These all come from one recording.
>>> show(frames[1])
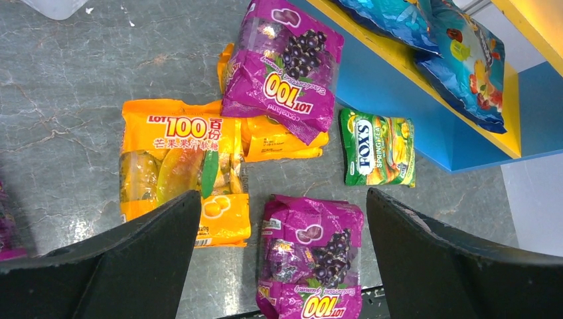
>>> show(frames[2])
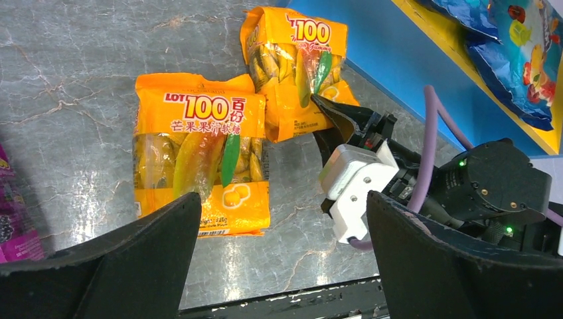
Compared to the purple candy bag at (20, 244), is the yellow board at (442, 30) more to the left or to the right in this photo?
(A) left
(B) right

B

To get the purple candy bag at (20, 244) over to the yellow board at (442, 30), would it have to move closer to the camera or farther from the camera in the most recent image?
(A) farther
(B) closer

A

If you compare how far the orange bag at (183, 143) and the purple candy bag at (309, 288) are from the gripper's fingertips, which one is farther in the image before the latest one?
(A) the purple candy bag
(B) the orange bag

A

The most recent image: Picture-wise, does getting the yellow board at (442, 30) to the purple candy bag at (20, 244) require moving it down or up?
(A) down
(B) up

A

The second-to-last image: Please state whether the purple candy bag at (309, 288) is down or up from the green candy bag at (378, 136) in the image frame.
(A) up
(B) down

B

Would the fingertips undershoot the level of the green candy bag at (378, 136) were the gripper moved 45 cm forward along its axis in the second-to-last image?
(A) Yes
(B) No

B

